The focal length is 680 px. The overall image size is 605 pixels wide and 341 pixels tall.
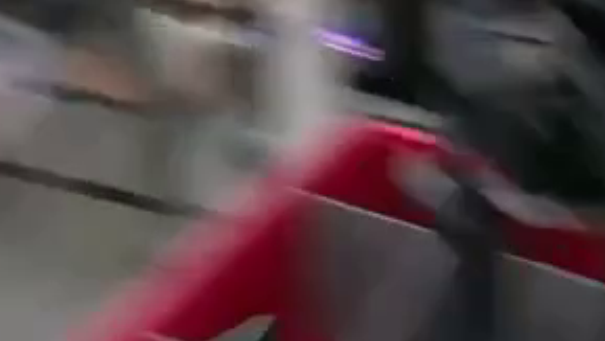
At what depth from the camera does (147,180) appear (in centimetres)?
239.1

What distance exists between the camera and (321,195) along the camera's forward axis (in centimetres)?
63.3

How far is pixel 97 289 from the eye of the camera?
1.965m

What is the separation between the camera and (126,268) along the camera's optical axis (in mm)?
2031

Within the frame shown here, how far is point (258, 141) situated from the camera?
242.6 centimetres

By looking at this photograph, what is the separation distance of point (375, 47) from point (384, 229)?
2104 millimetres

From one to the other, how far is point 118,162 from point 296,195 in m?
2.006

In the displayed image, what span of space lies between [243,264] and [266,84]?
1.448m

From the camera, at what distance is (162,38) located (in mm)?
1530

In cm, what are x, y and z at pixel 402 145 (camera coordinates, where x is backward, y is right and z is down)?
(-62.5, 9.4, -2.3)

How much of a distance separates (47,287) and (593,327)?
174.5cm

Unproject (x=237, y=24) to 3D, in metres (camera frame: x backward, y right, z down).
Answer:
(-1.870, -0.156, -0.378)

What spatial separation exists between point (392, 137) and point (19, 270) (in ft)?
5.540

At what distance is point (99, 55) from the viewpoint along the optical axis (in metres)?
2.132

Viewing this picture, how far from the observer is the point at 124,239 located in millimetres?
2141

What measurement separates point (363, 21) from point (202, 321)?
217.7 centimetres

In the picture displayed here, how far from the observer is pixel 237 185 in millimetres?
2254

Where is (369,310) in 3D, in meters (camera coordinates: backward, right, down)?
(-0.612, 0.062, 0.128)
